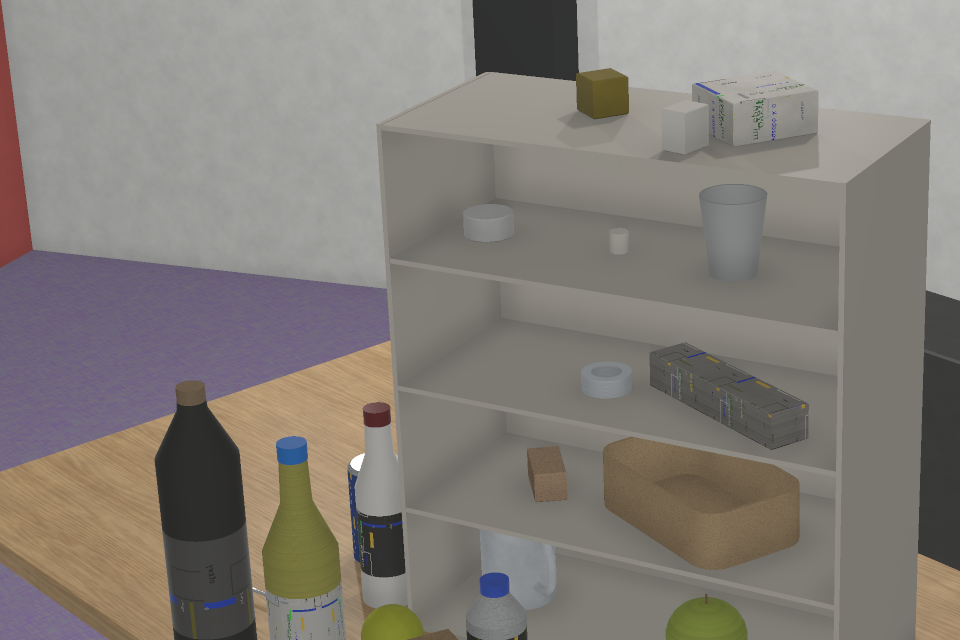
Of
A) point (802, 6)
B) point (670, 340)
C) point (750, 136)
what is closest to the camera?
point (750, 136)

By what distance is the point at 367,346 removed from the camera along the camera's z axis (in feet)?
17.48

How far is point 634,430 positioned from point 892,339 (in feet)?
0.87

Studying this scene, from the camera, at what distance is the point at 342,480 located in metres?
2.73

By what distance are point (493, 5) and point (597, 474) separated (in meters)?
2.98

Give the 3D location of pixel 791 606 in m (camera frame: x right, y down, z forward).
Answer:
(0.338, 0.311, 2.361)

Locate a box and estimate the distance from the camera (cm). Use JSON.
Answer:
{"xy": [547, 474], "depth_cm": 230.2}

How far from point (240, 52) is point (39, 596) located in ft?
6.22

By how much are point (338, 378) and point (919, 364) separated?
3.536 ft

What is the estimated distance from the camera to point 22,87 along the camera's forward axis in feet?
19.50

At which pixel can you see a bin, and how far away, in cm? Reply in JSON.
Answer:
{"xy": [704, 492], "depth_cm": 230.9}

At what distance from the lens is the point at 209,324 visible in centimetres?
551.7

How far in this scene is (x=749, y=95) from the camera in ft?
6.71

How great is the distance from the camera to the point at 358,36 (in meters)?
5.47

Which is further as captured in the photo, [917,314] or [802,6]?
[802,6]

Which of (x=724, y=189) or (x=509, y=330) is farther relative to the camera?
(x=509, y=330)

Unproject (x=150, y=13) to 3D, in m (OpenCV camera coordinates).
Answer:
(-0.863, -0.803, 5.694)

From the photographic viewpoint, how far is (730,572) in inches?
84.52

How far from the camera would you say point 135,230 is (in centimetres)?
596.2
